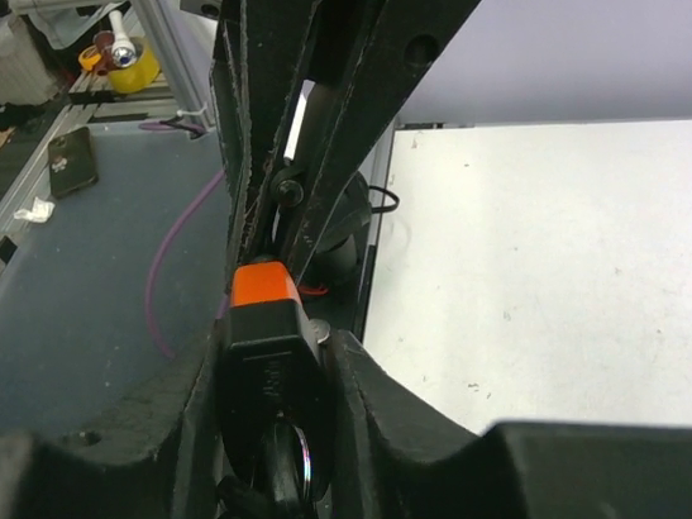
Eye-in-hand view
### Is point column 25, row 136 set back farther from the camera than point column 625, row 23? (yes/no)
Yes.

### Distance of point column 471, row 387 from the lens in millimetres?
520 mm.

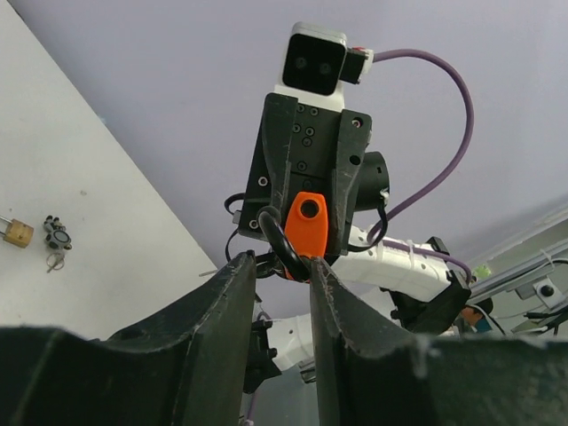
### Distance of point column 102, row 37 from the lens in millimetres?
767 mm.

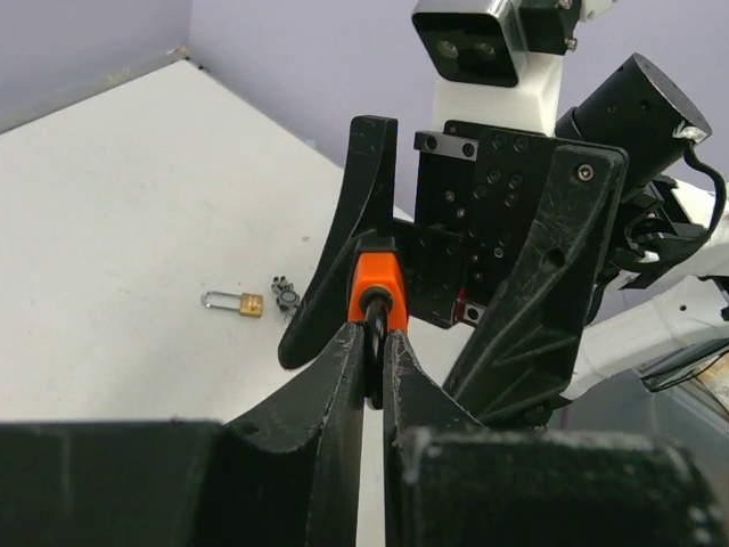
### Distance of point column 670, row 378 from the lens in millimetres?
813 mm.

